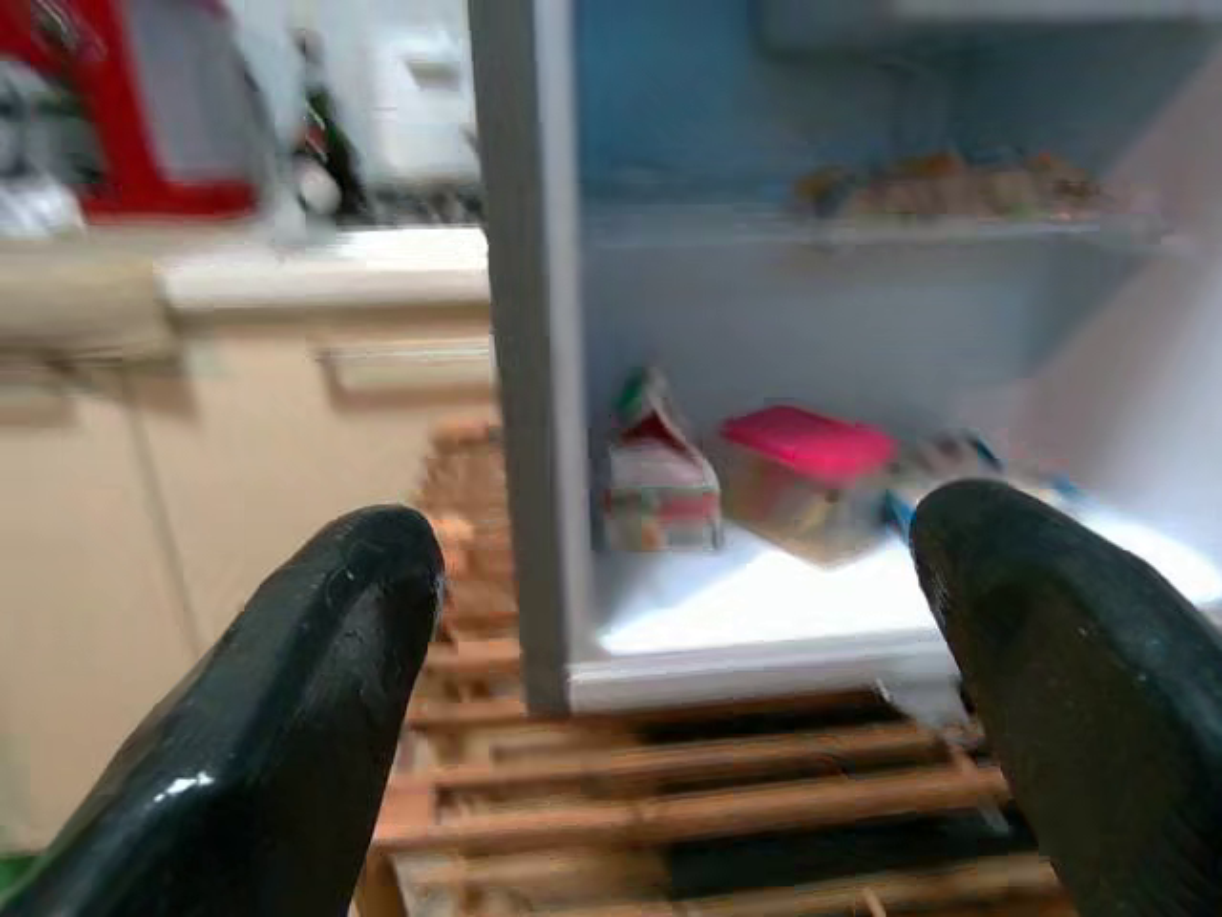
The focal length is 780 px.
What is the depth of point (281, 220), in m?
1.04
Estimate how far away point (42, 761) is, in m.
0.90
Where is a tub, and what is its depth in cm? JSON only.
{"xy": [802, 470], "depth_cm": 45.6}
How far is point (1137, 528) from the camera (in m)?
0.49
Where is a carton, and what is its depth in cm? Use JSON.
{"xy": [657, 478], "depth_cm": 45.5}
